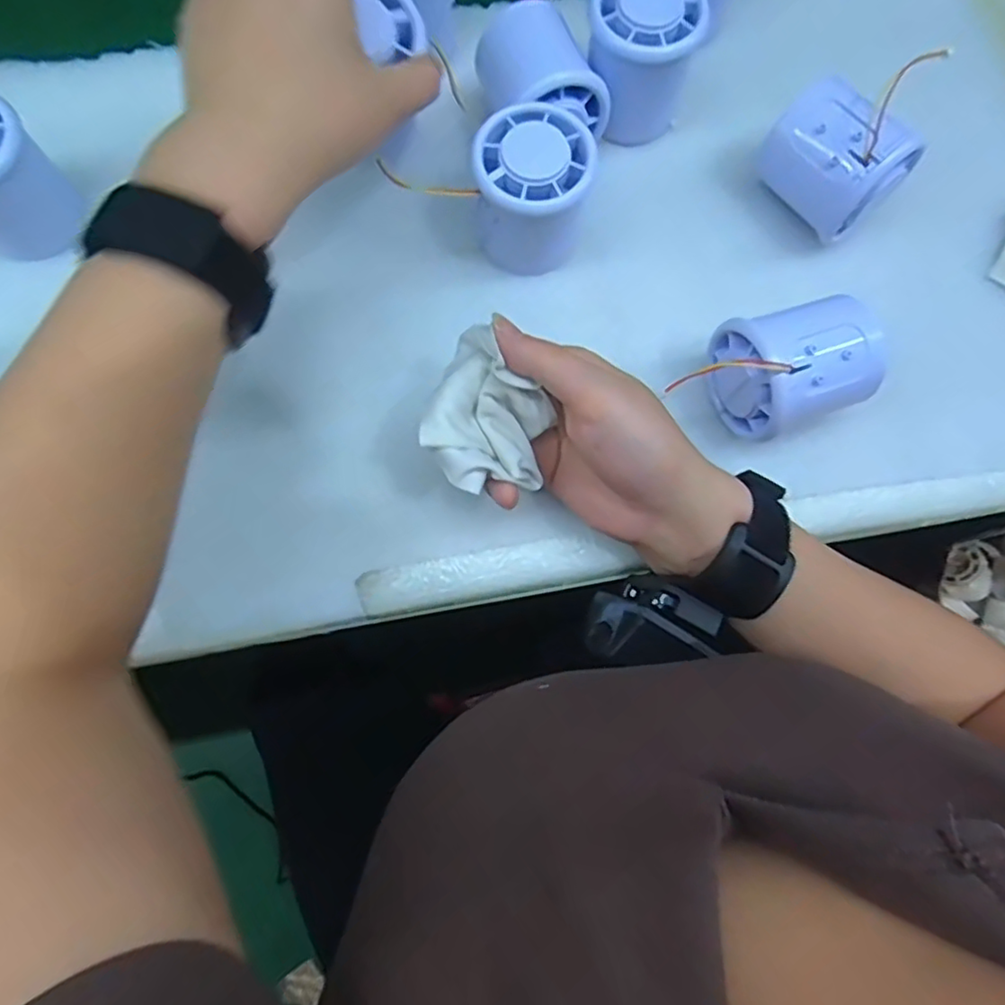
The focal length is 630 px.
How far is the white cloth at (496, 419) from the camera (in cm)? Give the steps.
Endpoints: (481, 324), (481, 493)
Actual span ~ 6.7 cm
Span in the image = 493 - 324 = 169 px
Depth = focal length * actual span / span in the image = 630 * 6.7 / 169 = 25.0 cm
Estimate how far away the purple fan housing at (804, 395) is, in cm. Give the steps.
Endpoints: (707, 387), (885, 349)
Actual span ~ 8.3 cm
Span in the image = sqrt((885 - 707)**2 + (387 - 349)**2) = 182 px
Depth = focal length * actual span / span in the image = 630 * 8.3 / 182 = 28.7 cm
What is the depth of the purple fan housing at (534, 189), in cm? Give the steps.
Endpoints: (533, 102), (533, 275)
Actual span ~ 8.4 cm
Span in the image = 275 - 102 = 173 px
Depth = focal length * actual span / span in the image = 630 * 8.4 / 173 = 30.6 cm
